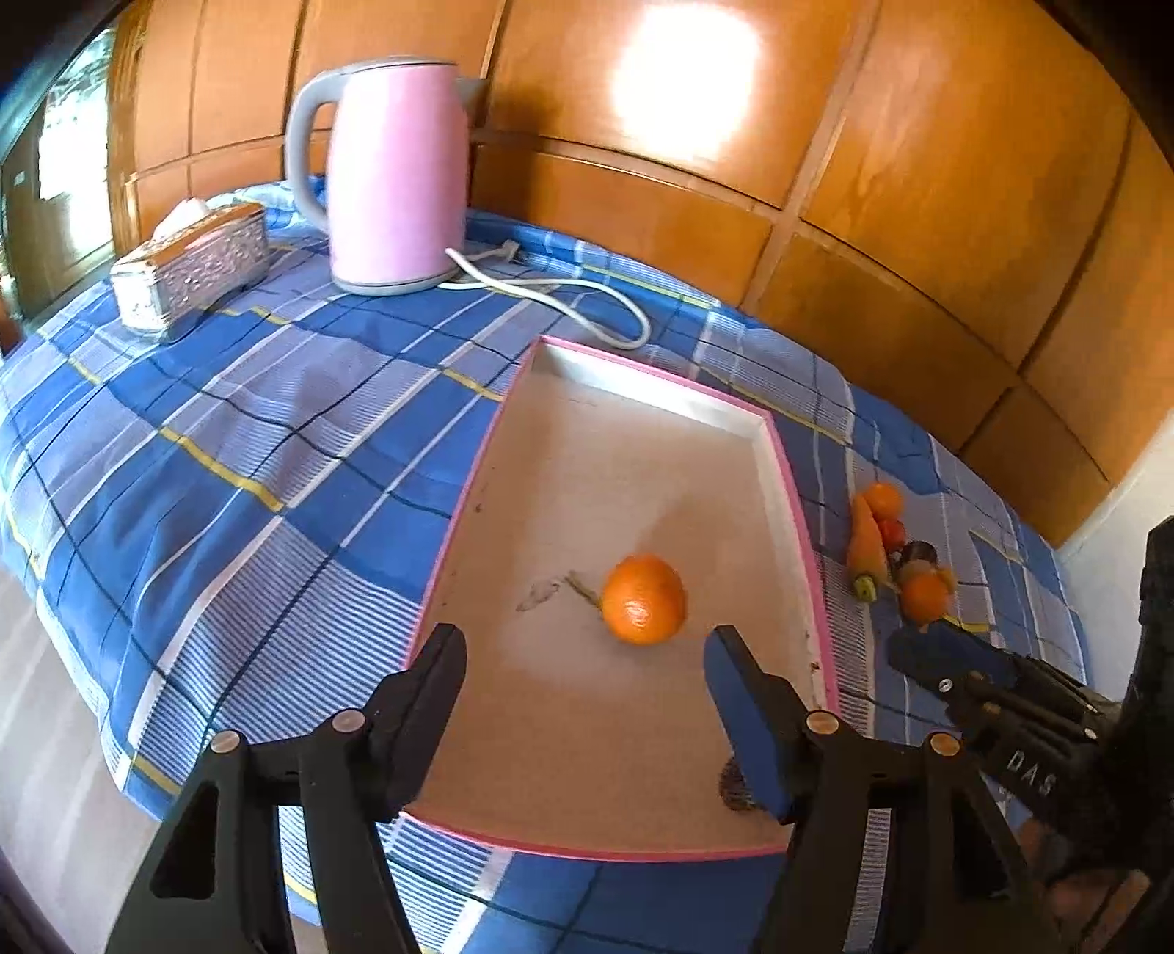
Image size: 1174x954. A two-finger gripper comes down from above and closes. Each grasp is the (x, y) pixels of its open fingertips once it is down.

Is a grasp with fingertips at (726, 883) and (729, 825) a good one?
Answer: No

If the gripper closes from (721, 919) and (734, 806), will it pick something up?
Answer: No

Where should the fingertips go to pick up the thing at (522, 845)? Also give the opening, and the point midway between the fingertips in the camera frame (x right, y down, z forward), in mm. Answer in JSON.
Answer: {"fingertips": [[596, 884], [605, 820]], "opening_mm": 27, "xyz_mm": [7, 128, 134]}

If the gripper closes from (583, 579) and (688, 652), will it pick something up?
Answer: Yes

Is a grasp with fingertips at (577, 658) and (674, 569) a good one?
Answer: Yes

